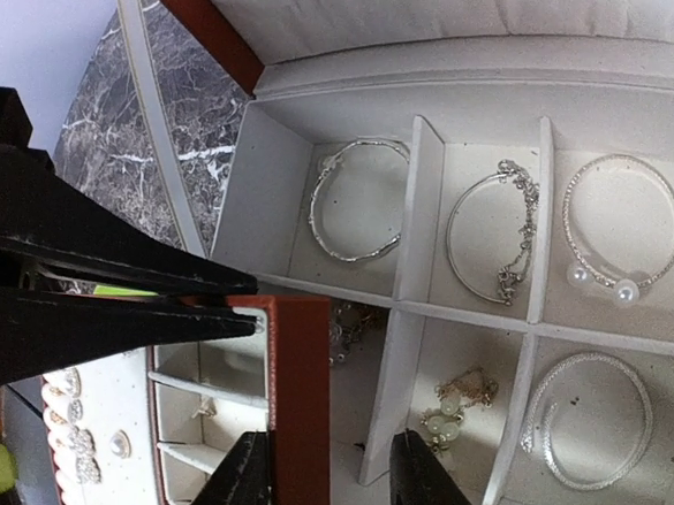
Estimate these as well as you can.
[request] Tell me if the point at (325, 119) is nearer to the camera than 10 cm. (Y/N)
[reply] N
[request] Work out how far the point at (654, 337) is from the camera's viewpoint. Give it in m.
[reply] 0.124 m
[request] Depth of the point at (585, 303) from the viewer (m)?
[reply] 0.143 m
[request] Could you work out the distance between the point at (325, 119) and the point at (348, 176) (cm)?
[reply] 3.7 cm
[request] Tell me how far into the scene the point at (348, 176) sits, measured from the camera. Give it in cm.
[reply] 21.1 cm
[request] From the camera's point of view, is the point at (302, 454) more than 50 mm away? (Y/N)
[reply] Y
